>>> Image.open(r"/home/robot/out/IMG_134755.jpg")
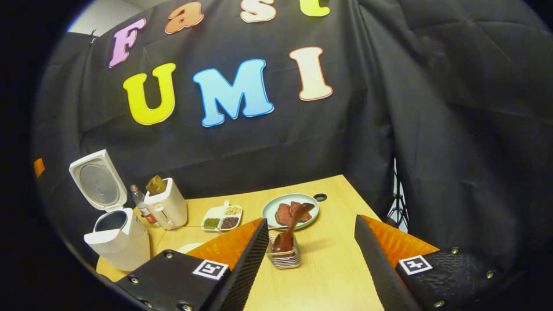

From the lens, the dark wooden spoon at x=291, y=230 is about 39.5 cm away.
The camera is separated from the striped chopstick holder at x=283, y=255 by 36.9 cm.
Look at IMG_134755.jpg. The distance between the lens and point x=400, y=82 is 61.6 cm.
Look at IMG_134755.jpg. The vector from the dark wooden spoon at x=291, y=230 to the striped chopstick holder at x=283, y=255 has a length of 7.3 cm.
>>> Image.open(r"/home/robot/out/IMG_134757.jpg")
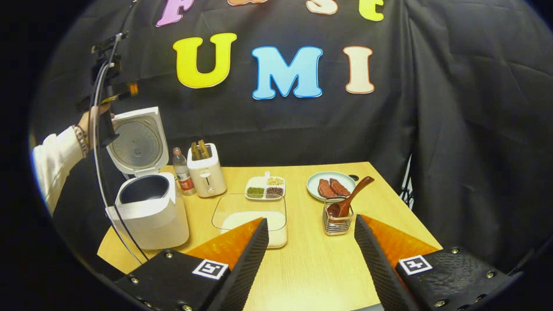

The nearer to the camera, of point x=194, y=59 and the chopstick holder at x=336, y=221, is the chopstick holder at x=336, y=221.
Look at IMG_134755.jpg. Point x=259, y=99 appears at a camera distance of 81.0 cm.
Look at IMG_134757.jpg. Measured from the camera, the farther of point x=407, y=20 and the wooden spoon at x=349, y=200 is point x=407, y=20.
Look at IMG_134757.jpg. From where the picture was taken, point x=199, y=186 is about 65.0 cm away.
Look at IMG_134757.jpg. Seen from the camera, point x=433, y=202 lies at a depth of 67.7 cm.
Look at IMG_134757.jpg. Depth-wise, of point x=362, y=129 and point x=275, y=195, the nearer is point x=275, y=195.
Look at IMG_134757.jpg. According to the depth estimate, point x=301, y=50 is 76.3 cm from the camera.
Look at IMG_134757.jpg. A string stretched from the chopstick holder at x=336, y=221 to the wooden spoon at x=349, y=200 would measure 7.7 cm.
